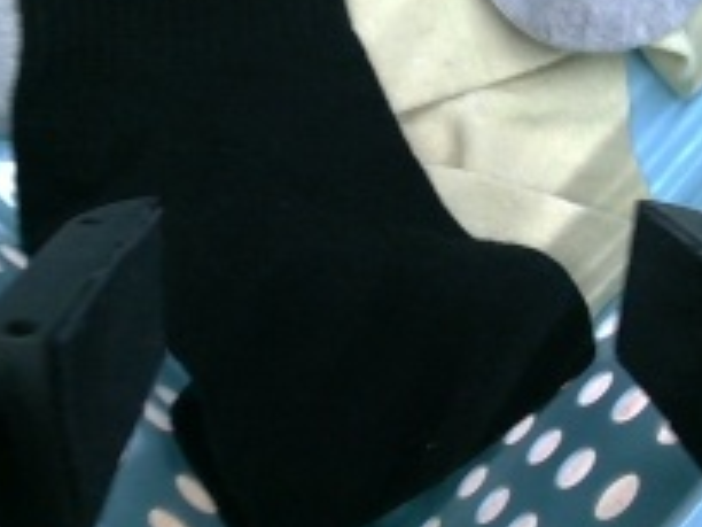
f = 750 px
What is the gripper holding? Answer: Nothing clearly; its jaws look open.
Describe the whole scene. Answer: A black fabric item with a ribbed upper part fills the middle of the view, with a dark gripper jaw on each side. Behind it are a pale yellow cloth and some grey items near the top edge. Below is a teal surface with pale oval spots, and shiny light blue material shows at the right.
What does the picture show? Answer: A close-up of a black fabric item, possibly a sock, lying among other fabrics between two dark gripper jaws.
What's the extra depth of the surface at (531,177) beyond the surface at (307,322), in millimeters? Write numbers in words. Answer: Twenty-six millimetres.
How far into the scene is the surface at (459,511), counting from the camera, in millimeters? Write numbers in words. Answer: One hundred fifty-four millimetres.
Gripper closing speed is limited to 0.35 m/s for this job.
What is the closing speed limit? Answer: The closing speed limit is 0.35 m/s.
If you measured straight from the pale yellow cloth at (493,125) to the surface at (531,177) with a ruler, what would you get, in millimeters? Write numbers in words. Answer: Fifteen millimetres.
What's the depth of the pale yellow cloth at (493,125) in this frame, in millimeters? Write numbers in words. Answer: One hundred seventy-nine millimetres.
